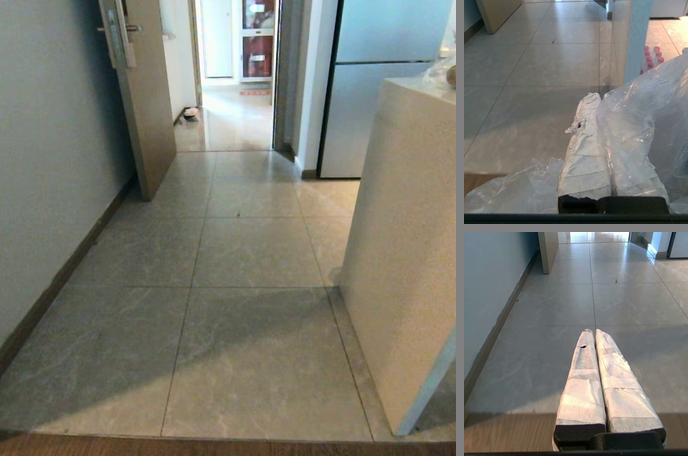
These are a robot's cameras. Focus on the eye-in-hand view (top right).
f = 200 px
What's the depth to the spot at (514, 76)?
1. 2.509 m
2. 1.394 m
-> 2. 1.394 m
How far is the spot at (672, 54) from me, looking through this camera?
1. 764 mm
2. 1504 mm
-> 2. 1504 mm
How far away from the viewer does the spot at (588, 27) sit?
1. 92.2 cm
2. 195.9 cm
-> 2. 195.9 cm
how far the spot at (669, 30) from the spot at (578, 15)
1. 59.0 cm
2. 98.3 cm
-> 2. 98.3 cm
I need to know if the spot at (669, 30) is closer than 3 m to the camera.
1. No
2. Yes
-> 2. Yes
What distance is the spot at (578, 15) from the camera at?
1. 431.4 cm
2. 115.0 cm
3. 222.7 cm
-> 3. 222.7 cm
